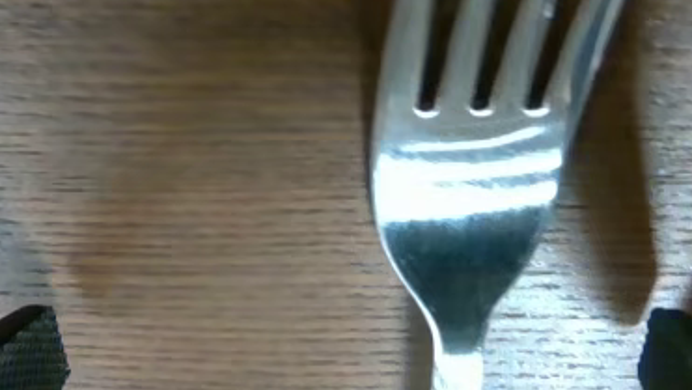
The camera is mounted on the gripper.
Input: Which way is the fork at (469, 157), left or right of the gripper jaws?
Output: right
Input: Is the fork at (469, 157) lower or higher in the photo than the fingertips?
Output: higher
